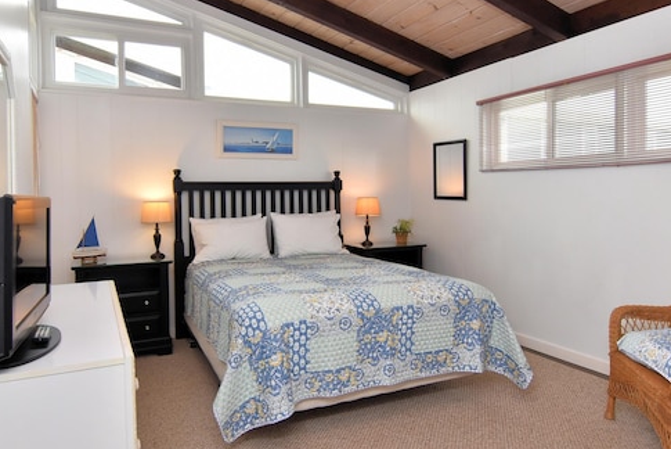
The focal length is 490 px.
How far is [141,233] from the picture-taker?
4.14 metres

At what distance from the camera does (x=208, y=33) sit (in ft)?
14.3

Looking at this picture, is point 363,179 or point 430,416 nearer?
point 430,416

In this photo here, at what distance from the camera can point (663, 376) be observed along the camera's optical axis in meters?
2.34

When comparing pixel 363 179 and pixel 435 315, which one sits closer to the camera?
pixel 435 315

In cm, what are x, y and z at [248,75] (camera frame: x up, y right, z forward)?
(141, -83, 457)

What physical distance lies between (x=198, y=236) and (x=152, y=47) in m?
1.72

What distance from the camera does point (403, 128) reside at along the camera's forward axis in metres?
5.26

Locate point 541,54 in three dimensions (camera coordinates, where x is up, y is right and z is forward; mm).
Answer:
(1303, 1574, 3814)

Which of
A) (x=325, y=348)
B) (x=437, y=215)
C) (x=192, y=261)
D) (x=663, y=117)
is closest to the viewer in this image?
(x=325, y=348)

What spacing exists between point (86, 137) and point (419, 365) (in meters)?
3.12

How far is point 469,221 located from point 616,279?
4.52ft

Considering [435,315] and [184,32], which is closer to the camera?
[435,315]

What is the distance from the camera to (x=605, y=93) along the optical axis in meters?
3.41

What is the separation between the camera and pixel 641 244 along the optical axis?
10.7 feet

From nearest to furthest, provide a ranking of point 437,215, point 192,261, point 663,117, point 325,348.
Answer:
point 325,348 < point 663,117 < point 192,261 < point 437,215

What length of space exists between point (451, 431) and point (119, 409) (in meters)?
1.79

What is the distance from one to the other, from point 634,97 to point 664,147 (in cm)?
38

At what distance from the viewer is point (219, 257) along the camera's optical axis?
3.92m

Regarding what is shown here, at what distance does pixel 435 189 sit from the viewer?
4.95 m

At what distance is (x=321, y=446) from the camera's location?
97.6 inches

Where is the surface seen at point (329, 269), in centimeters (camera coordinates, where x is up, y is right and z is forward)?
(-32, -5, 358)

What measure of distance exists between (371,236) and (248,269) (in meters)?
1.91
